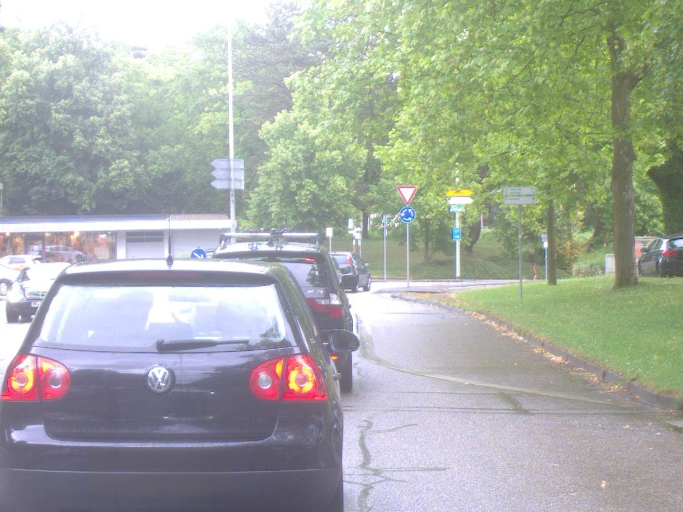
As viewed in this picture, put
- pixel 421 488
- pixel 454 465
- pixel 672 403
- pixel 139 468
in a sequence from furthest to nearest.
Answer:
pixel 672 403, pixel 454 465, pixel 421 488, pixel 139 468

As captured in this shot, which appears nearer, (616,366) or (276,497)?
(276,497)

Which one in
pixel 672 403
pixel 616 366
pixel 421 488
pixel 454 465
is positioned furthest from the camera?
pixel 616 366

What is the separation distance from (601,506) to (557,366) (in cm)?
1463

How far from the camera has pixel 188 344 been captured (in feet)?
29.2

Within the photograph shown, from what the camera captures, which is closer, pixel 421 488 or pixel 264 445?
pixel 264 445

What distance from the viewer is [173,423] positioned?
8.43 m

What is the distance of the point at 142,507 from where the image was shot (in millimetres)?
8341

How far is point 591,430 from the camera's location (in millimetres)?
16183

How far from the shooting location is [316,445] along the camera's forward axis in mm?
8472

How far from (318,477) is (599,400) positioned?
11.4 metres

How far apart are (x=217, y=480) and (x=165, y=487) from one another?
0.23m

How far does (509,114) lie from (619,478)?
119ft

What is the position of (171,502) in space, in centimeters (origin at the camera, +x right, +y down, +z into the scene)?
(-76, 110, 837)

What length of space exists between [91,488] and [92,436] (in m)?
0.23

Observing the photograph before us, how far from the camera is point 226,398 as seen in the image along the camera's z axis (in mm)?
8475

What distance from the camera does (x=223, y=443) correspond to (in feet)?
27.6

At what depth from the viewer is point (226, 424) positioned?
8.45m

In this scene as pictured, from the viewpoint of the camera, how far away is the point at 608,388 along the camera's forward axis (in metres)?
21.3

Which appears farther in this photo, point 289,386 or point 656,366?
point 656,366

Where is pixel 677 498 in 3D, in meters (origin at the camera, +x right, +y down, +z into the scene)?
(2.10, 1.51, 11.73)

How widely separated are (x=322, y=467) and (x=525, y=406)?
1051cm

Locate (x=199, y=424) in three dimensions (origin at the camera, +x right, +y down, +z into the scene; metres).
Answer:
(-0.64, 0.75, 8.42)
